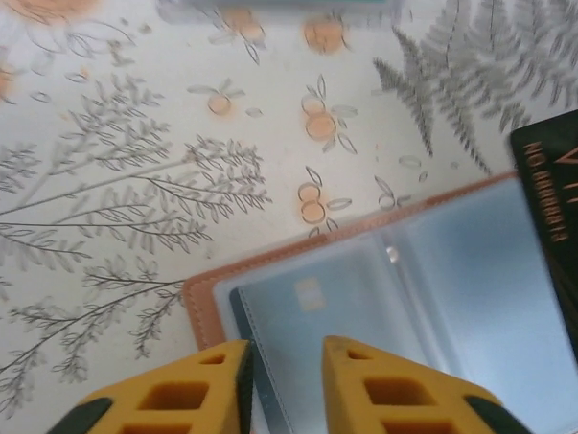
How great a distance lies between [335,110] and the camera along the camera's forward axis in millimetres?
162

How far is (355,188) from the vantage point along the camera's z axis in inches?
6.18

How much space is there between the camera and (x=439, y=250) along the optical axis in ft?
0.51

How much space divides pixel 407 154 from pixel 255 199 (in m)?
0.07

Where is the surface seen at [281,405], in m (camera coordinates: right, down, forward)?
(-0.003, 0.066, 0.130)

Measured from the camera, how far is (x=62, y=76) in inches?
5.79

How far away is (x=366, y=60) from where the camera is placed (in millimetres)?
168

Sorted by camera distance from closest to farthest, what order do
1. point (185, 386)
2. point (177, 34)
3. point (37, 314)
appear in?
1. point (185, 386)
2. point (37, 314)
3. point (177, 34)

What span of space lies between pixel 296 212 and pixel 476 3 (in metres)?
0.14

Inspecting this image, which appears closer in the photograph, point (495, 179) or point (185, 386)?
point (185, 386)

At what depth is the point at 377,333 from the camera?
0.15 metres

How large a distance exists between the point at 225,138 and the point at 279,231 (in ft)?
0.14

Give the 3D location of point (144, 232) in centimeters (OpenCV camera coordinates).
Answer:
(-5.5, 0.6, 14.1)

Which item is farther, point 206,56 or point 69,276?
point 206,56

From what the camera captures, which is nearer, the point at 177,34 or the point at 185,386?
the point at 185,386

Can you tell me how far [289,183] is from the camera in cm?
15.3

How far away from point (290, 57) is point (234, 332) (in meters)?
0.12

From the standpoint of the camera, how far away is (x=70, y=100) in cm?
14.6

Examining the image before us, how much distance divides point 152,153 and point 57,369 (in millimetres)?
85

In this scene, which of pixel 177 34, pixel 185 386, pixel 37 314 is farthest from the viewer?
pixel 177 34

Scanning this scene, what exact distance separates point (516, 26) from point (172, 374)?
8.36 inches

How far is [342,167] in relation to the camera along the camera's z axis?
158mm

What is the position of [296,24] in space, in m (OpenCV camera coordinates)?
(0.003, -0.085, 0.166)
